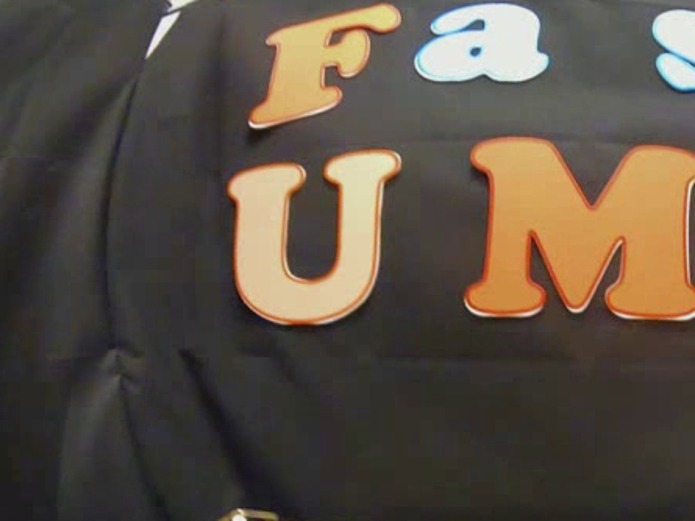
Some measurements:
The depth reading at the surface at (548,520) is 61 cm.
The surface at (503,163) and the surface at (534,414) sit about 42 cm from each other.
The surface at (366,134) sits 78 cm from the camera.
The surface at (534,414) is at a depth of 64 cm.
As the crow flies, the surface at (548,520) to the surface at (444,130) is 70 cm.
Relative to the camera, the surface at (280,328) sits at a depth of 79 cm.
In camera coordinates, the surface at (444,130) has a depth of 74 cm.
